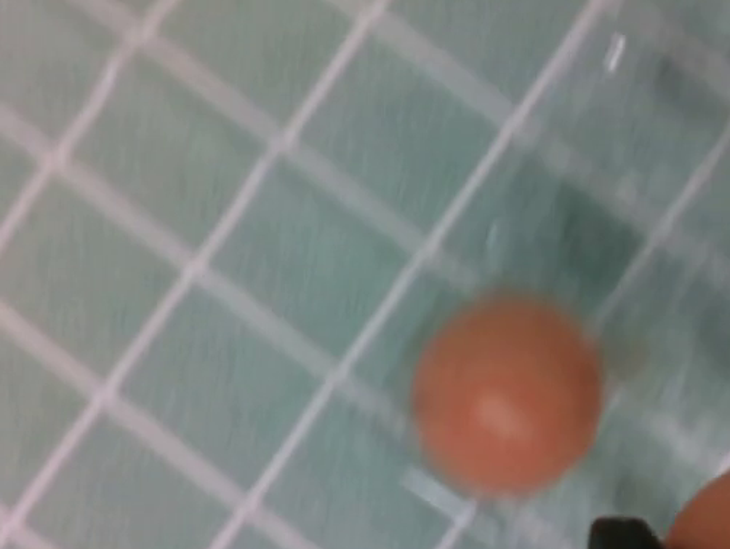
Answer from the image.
Side to side, the width of the egg at [509, 374] is about 2 inches.
The estimated depth of the egg at [509, 374] from the camera is 7 inches.
